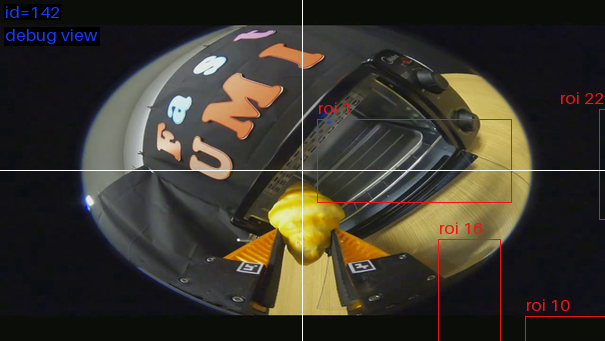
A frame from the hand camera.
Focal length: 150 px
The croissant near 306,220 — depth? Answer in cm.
About 13.1 cm
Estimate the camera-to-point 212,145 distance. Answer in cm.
About 67.4 cm
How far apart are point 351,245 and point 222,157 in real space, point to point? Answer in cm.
About 79.1 cm
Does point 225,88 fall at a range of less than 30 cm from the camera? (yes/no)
No
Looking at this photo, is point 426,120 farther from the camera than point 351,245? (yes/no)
Yes
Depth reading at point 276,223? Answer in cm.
About 13.9 cm
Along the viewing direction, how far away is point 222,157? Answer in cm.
About 71.1 cm
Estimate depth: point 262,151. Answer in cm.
About 69.9 cm
